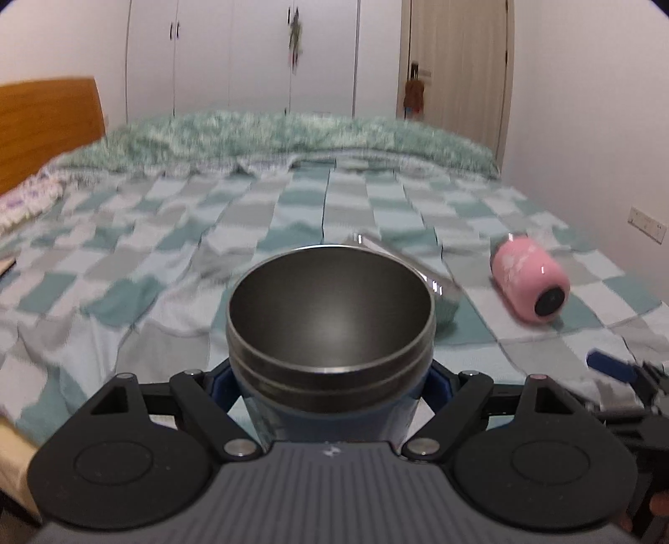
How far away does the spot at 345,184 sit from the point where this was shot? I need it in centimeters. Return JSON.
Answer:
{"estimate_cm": 77.9}
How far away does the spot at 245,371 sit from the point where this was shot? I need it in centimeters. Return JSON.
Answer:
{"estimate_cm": 9.8}
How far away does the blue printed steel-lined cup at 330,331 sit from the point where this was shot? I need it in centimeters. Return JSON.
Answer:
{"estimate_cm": 14.9}
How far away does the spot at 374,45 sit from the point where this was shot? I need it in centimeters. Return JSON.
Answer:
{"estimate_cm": 166.5}
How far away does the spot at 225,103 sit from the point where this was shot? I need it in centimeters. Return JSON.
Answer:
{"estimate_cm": 181.2}
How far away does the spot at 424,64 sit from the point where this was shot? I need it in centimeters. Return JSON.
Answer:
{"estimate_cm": 173.8}
